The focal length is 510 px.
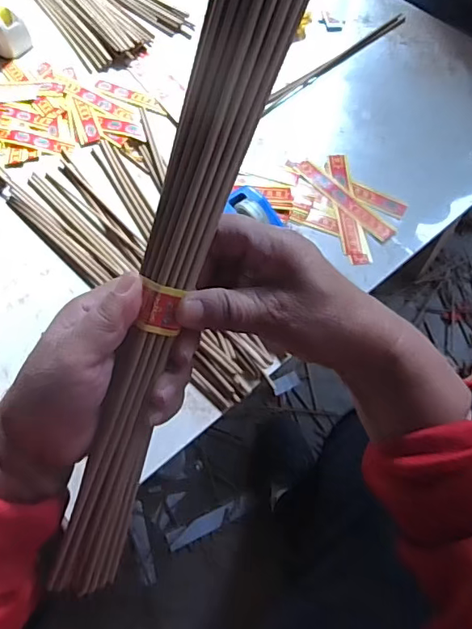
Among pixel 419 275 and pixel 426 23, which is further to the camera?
pixel 419 275

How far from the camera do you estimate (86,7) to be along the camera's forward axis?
2.337ft

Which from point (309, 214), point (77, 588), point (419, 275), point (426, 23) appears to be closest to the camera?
point (77, 588)

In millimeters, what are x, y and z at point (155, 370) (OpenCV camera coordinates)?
(-44, 25, 270)

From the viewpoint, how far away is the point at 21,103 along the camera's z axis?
625mm

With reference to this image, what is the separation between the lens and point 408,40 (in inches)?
28.08

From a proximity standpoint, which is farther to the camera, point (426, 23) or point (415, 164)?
point (426, 23)

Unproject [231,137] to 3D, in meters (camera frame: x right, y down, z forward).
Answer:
(-0.004, -0.089, 0.239)

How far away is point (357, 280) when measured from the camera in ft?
1.820

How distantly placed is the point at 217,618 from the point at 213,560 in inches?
2.84

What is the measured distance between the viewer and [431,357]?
0.293 meters

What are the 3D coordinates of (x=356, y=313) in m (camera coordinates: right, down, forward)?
(0.060, -0.005, 0.274)

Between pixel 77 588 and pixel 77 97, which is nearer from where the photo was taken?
pixel 77 588

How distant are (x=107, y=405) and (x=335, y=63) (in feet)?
2.012

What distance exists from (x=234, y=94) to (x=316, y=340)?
13.0 centimetres

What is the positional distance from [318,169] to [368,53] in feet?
0.768

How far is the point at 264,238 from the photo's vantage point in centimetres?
26.4

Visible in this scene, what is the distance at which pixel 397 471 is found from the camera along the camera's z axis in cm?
29.2

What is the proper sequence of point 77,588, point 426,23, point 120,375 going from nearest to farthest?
point 120,375 → point 77,588 → point 426,23

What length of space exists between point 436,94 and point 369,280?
309 mm

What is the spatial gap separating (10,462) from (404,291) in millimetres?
869

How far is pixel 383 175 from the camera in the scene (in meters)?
0.607

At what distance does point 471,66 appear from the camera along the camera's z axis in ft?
2.302
